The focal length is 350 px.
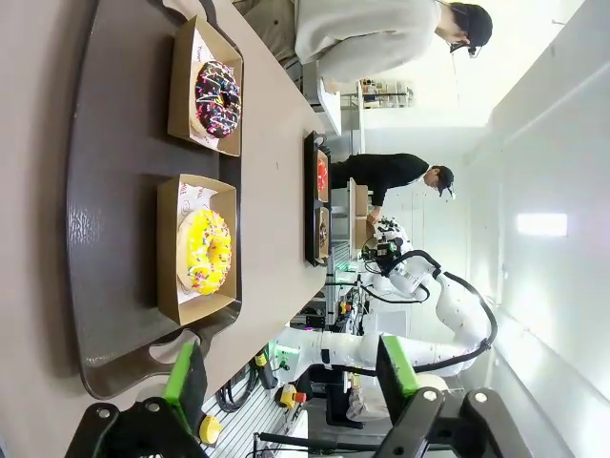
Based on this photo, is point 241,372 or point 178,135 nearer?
point 178,135

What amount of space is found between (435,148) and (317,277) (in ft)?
12.98

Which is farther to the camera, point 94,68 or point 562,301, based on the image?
point 562,301

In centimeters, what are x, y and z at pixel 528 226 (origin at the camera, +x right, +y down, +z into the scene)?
(240.5, -9.9, 307.6)

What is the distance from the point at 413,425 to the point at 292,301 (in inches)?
30.53

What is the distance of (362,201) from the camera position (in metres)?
2.48

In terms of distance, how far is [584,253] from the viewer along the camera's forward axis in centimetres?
204.3

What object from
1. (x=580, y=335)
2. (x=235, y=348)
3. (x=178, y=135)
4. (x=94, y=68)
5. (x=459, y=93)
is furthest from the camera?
(x=459, y=93)

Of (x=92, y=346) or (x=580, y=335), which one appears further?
(x=580, y=335)

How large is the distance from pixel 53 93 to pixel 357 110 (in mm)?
4286

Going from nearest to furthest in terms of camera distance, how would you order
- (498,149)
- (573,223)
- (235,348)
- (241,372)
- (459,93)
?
(235,348) → (241,372) → (573,223) → (498,149) → (459,93)

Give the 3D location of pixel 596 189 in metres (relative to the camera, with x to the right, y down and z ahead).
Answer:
(2.200, -0.345, 1.863)

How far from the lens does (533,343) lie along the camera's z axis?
111.61 inches

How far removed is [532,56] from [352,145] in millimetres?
2452

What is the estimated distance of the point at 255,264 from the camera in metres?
0.61

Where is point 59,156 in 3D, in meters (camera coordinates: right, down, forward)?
(-0.177, -0.059, 0.209)

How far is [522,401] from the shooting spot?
2.87 m

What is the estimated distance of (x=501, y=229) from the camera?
3.85m

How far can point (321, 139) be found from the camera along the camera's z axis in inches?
41.22

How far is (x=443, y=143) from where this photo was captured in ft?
14.25

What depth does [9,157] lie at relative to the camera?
165 mm

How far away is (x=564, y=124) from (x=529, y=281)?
5.386 feet

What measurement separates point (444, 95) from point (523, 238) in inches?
95.26
